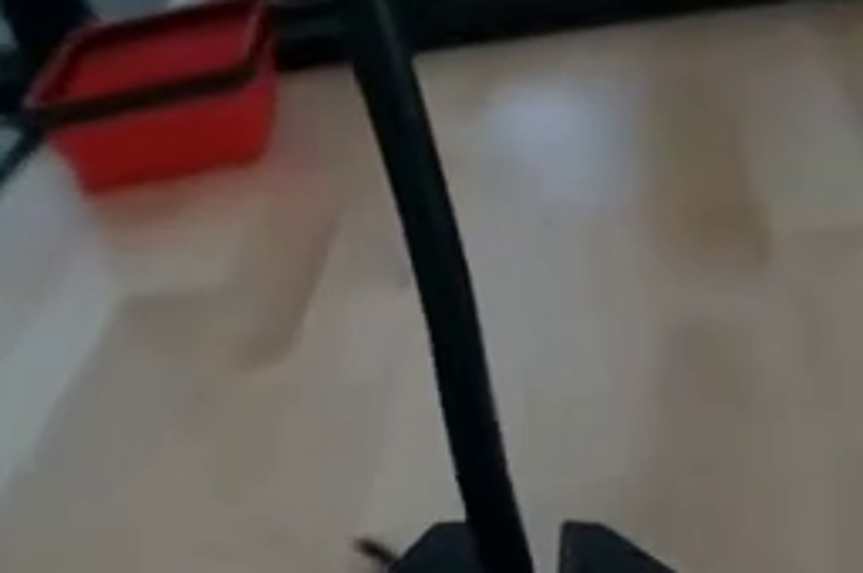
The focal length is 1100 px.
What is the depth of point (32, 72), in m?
0.634
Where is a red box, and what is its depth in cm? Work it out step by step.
Location: (153, 96)
Edges: (38, 121), (273, 74)
Apparent size = √((273 - 38)² + (121 - 74)²) = 240 px
Real size ≈ 11.2 cm
Distance = focal length × real size / apparent size = 1100 × 11.2 / 240 = 51.3 cm
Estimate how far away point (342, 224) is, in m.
0.463
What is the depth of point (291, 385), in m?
0.378
